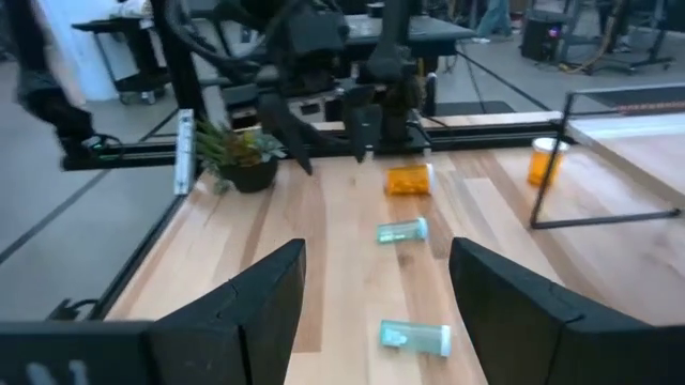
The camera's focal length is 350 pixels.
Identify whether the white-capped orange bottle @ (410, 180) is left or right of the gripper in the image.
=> right
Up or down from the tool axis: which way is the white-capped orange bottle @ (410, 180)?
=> down
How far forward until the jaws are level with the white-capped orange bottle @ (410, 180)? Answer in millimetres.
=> 404
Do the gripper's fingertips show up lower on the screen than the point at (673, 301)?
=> no
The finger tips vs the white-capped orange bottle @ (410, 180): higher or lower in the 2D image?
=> lower
